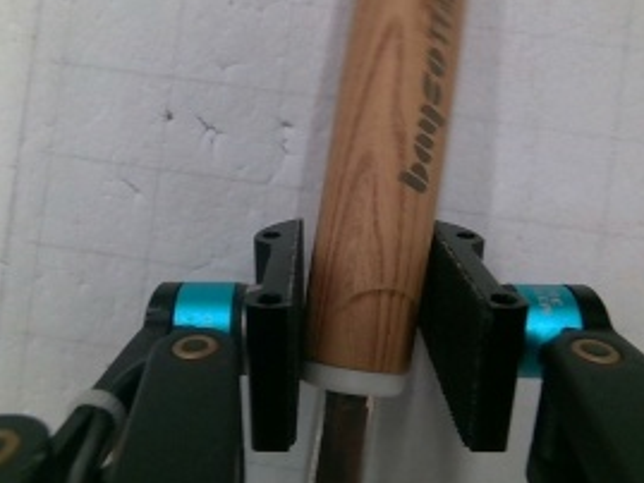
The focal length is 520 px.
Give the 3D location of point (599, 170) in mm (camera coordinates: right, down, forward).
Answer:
(58, -15, 110)

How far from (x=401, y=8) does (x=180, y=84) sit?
0.051 meters

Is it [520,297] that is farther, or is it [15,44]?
[15,44]

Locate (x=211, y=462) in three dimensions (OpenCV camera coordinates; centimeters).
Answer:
(-1.1, 2.1, 5.0)

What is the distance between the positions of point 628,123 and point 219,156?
87mm

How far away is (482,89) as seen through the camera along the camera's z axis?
110 mm

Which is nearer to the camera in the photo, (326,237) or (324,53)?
(326,237)

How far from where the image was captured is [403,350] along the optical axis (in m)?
0.083

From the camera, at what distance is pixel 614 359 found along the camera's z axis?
0.213 feet

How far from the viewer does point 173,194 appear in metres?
0.110

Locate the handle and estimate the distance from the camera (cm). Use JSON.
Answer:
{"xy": [381, 154], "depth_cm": 8.2}

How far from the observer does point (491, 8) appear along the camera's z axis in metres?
0.110

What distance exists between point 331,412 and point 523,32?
87 mm

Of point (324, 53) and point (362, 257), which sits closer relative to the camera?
point (362, 257)

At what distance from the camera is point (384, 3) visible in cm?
8.3

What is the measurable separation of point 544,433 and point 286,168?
0.068 meters

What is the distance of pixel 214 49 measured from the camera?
10.9 cm

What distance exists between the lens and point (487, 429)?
0.072 m
